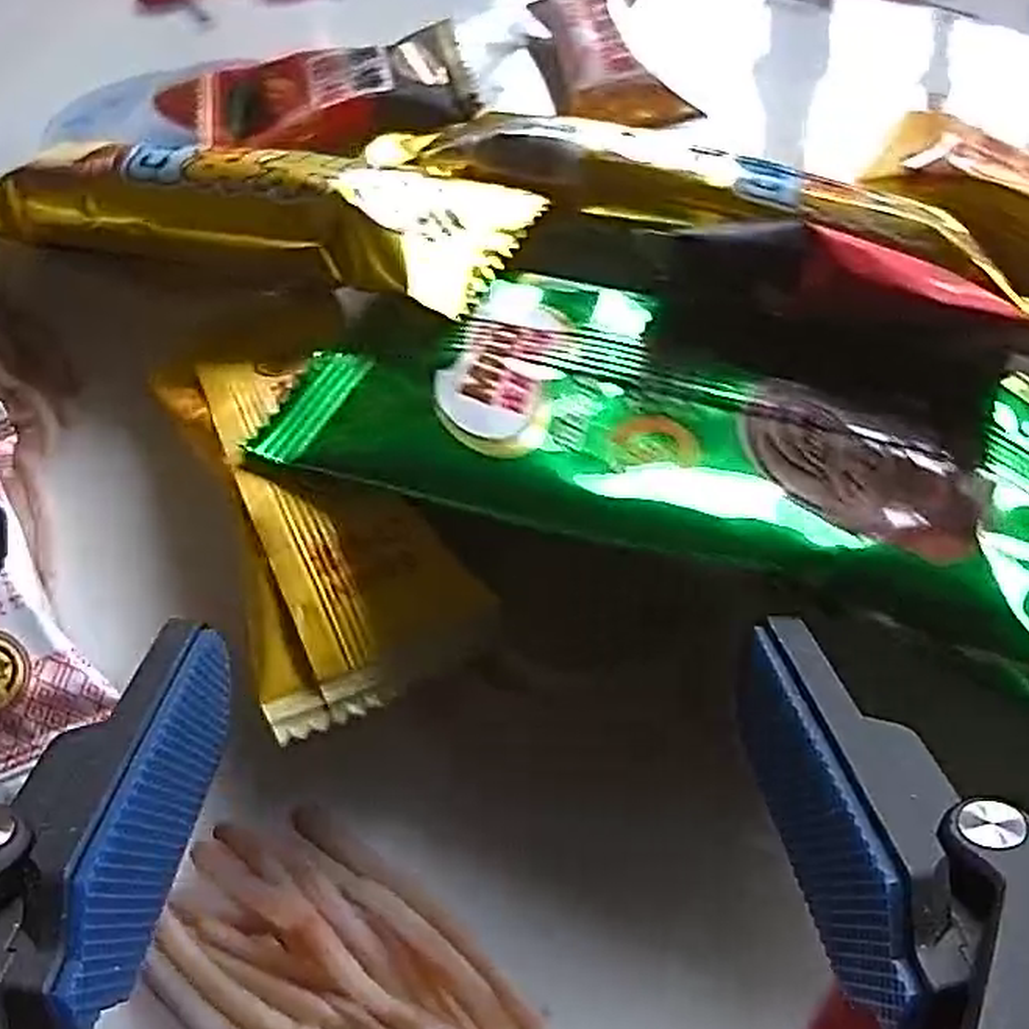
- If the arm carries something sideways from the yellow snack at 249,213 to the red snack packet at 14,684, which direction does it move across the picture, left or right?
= left
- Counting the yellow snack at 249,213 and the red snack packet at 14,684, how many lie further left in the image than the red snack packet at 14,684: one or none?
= none
